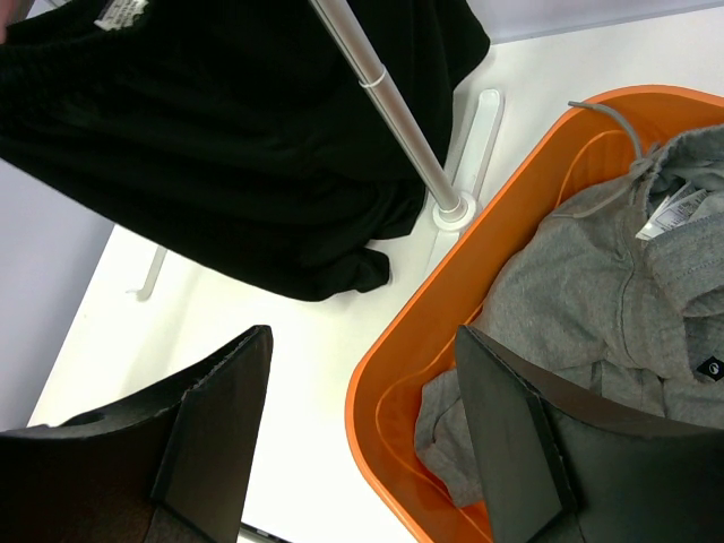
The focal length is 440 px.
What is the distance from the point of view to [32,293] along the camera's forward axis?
0.77 meters

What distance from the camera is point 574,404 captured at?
81mm

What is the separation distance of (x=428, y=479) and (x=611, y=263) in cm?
24.3

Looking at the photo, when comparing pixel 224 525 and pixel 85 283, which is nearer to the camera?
pixel 224 525

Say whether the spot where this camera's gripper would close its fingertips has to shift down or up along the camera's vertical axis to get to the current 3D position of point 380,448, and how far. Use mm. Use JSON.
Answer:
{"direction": "down", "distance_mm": 119}

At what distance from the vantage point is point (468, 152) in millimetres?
569

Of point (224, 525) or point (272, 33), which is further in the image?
point (272, 33)

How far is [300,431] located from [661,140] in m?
0.48

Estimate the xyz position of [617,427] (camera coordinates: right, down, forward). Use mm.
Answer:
(37, 22, 65)

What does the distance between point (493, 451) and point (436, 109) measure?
449mm

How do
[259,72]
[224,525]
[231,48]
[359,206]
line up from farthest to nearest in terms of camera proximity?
1. [359,206]
2. [259,72]
3. [231,48]
4. [224,525]

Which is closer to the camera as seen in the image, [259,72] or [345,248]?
[259,72]

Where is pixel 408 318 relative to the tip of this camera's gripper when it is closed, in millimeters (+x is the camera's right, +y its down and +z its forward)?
(36, 15, 214)

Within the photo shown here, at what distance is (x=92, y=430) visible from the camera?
65 mm

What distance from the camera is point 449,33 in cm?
48.7

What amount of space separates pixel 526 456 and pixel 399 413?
0.34 meters

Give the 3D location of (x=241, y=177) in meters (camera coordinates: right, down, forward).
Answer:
(-0.108, -0.086, 0.384)

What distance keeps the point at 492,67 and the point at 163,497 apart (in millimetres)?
690

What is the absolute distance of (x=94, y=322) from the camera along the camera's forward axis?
0.78m

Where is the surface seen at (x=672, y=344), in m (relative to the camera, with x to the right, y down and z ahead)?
(0.229, 0.051, 0.328)

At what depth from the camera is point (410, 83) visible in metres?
0.44

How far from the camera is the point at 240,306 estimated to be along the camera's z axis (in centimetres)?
65.4

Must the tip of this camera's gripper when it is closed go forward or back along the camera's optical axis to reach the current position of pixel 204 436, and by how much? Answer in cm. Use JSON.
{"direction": "back", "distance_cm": 6.0}

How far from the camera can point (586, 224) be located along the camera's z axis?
385 millimetres

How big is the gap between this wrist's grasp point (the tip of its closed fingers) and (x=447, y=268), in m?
0.23

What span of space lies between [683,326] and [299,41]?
38.6 cm

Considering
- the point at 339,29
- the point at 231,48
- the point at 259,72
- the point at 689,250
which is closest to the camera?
the point at 689,250
